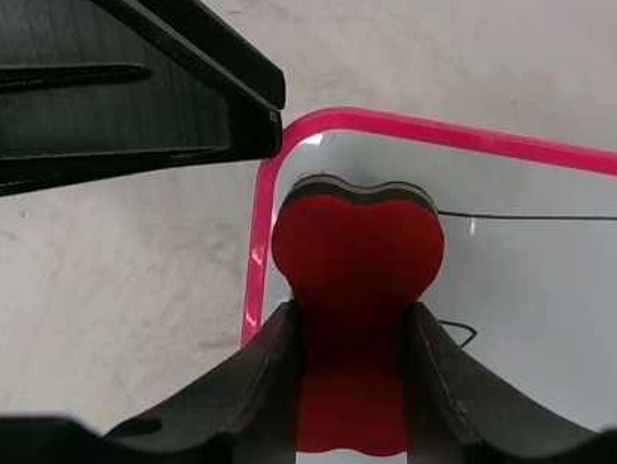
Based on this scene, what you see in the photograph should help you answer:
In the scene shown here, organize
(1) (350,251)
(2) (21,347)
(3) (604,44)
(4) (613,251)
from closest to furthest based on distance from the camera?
(1) (350,251)
(4) (613,251)
(2) (21,347)
(3) (604,44)

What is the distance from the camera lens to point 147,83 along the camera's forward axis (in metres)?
0.144

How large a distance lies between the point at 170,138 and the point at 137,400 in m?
0.223

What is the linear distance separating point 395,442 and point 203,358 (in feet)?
0.660

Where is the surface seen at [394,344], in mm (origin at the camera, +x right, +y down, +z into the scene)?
(21, 27, 140)

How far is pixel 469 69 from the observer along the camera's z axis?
37.2 centimetres

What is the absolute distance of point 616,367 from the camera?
178mm

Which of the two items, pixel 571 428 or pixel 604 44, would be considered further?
pixel 604 44

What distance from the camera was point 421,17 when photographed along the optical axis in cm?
38.4

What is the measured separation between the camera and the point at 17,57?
0.139m

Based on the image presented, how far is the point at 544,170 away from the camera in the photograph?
0.160m

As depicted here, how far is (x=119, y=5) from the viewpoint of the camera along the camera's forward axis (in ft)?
0.444

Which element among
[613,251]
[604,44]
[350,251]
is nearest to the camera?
[350,251]

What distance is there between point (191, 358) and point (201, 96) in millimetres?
219

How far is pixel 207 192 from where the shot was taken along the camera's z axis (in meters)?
0.360

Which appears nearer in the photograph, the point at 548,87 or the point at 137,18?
the point at 137,18

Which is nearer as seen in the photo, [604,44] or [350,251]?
[350,251]

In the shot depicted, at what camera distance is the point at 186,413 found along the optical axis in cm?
8.0

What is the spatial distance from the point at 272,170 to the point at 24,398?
244 mm

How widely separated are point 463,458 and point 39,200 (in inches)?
13.91

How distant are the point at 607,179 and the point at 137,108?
127 mm

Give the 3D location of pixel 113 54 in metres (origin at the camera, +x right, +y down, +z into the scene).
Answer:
(-0.045, -0.041, 0.141)

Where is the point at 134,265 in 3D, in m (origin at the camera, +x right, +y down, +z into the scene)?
(-0.101, 0.019, 0.350)
